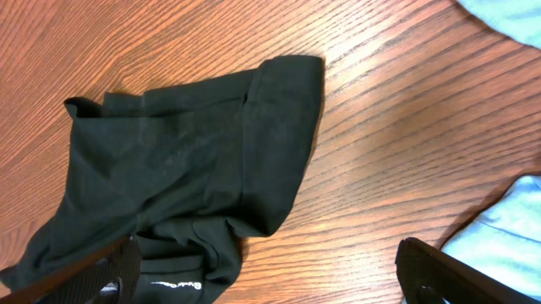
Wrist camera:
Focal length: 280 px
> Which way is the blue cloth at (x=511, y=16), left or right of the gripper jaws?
right
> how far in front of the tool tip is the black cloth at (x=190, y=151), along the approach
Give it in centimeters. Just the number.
17.0
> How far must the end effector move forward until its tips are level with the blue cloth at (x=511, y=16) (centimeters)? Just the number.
10.4
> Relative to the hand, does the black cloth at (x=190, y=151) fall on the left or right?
left
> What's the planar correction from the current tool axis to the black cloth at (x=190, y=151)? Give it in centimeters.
left by 7.6, down by 4.0
